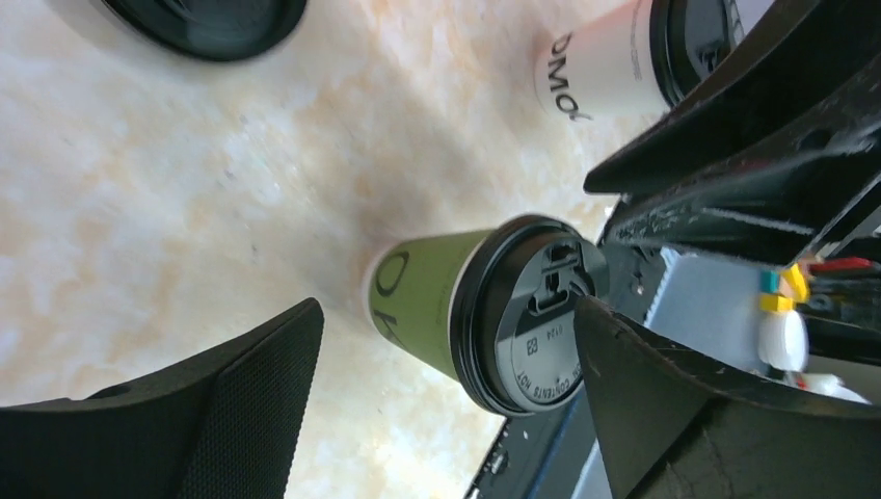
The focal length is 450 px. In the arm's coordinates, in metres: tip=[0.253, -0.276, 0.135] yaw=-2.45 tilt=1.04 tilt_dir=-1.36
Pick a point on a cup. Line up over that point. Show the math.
Cup: at (472, 293)
Spot straight below the gripper: (308, 285)
Error right in the image ~ 0.025 m
Error up in the image ~ 0.002 m
Image right, in the arm's axes = (cos(yaw), sin(yaw)) = (cos(-2.45), sin(-2.45)) = (-0.770, -0.638)
Image up, in the arm's axes = (-sin(yaw), cos(yaw)) = (0.638, -0.770)
Move = error right * image right + error up * image up = 0.025 * (-0.770, -0.638) + 0.002 * (0.638, -0.770) = (-0.018, -0.017) m
Target = tip + move = (0.253, -0.276) + (-0.018, -0.017) = (0.235, -0.293) m
Distance to move = sqrt((-0.018)**2 + (-0.017)**2) = 0.025 m
Lined up before moving (within 0.02 m)? 0.025 >= 0.02, so no
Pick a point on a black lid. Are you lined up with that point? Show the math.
Black lid: at (215, 30)
Spot straight below the gripper: (308, 285)
Error right in the image ~ -0.052 m
Error up in the image ~ 0.118 m
Image right, in the arm's axes = (cos(yaw), sin(yaw)) = (cos(-2.45), sin(-2.45)) = (-0.770, -0.638)
Image up, in the arm's axes = (-sin(yaw), cos(yaw)) = (0.638, -0.770)
Move = error right * image right + error up * image up = -0.052 * (-0.770, -0.638) + 0.118 * (0.638, -0.770) = (0.115, -0.058) m
Target = tip + move = (0.253, -0.276) + (0.115, -0.058) = (0.368, -0.334) m
Distance to move = sqrt(0.115**2 + (-0.058)**2) = 0.129 m
Lined up (within 0.02 m)? 0.129 >= 0.02, so no
